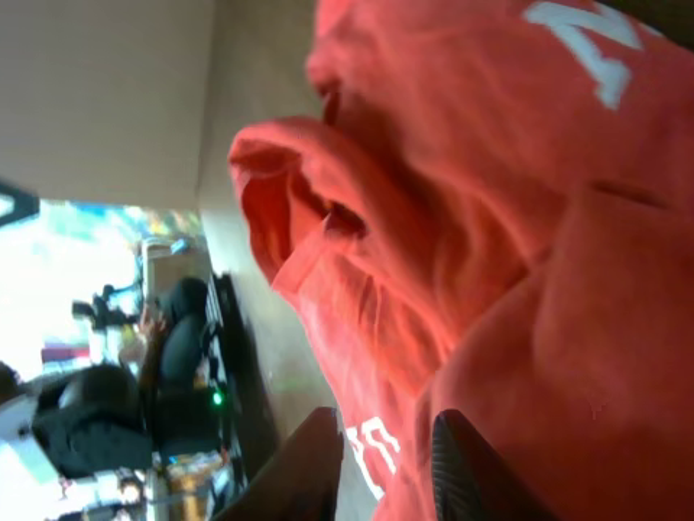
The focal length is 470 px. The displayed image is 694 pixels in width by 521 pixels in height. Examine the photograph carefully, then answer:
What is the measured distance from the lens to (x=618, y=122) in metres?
0.109

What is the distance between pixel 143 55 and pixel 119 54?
0.115 feet

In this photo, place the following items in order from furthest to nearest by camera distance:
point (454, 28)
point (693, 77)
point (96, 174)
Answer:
point (96, 174) → point (454, 28) → point (693, 77)

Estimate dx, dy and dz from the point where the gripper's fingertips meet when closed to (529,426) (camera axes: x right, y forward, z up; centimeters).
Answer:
(3.8, 1.8, -0.7)

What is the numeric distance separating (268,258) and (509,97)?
19.5cm

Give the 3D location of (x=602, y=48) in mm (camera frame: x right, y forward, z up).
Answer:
(64, 112, 53)

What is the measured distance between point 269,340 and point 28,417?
0.192 m

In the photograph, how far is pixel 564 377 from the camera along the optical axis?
10.8 cm

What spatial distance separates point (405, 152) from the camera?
6.98 inches

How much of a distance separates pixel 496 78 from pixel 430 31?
1.53 inches

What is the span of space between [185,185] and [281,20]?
556 millimetres

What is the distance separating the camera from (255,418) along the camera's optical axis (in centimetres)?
43.1

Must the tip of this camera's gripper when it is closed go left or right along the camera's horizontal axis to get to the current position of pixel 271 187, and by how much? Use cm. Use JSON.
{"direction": "left", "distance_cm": 5.1}

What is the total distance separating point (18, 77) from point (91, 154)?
5.67 inches

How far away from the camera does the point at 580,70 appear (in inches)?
4.59

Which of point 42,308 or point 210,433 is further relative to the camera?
point 42,308

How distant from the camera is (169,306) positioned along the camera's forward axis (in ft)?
6.033

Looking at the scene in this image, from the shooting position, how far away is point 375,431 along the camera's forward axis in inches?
8.78

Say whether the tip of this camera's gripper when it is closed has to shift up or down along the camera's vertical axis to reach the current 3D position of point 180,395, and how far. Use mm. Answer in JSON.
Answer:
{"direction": "down", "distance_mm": 88}

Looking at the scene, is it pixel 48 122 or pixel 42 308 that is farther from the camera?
pixel 42 308

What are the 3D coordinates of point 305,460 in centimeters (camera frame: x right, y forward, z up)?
(-0.6, 7.4, -3.1)

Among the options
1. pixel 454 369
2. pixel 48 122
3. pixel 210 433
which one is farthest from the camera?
pixel 48 122

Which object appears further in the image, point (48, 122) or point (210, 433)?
point (48, 122)

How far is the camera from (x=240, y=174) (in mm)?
271

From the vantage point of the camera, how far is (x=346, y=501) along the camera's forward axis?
0.906ft

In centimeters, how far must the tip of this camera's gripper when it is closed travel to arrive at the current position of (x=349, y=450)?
19.1

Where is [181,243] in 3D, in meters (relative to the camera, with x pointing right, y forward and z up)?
(-0.861, 2.537, 0.087)
